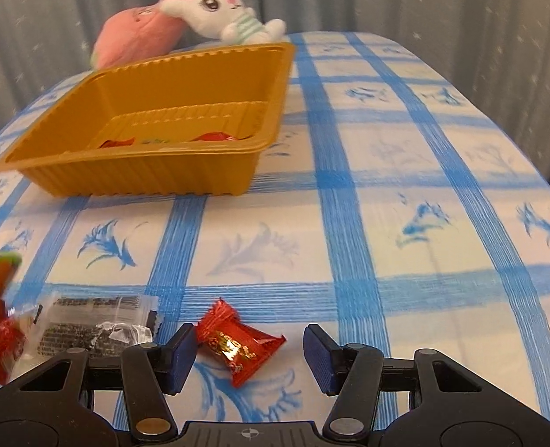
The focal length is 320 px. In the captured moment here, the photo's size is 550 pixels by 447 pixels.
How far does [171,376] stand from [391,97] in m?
0.391

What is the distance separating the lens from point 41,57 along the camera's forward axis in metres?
0.665

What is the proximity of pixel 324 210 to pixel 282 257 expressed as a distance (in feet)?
0.170

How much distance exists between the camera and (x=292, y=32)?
2.198ft

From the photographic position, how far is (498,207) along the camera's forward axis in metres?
0.229

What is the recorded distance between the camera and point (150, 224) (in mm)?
242

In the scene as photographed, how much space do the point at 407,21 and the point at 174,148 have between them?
0.771 metres

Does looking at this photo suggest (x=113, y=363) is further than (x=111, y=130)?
No

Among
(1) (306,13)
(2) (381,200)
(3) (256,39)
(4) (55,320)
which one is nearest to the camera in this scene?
(4) (55,320)

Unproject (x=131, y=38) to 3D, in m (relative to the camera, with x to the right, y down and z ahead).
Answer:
(-0.228, -0.314, 0.449)

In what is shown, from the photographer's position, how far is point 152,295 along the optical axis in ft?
0.629

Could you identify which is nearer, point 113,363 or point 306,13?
point 113,363

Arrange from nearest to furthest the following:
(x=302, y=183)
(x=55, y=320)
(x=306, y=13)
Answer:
(x=55, y=320)
(x=302, y=183)
(x=306, y=13)

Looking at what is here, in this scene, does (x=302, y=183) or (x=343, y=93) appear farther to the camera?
(x=343, y=93)

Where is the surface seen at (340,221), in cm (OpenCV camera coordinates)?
(4.6, -0.2, 22.9)

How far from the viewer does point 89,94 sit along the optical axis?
13.84 inches

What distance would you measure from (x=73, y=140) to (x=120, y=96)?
9.0 centimetres

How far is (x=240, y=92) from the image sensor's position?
360 mm

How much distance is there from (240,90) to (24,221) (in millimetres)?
276

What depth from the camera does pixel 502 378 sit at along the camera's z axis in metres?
0.135

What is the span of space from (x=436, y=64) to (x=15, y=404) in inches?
37.31

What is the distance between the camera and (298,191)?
0.837 feet

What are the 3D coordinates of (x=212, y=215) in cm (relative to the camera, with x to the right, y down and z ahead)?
(-4.6, -0.6, 24.2)
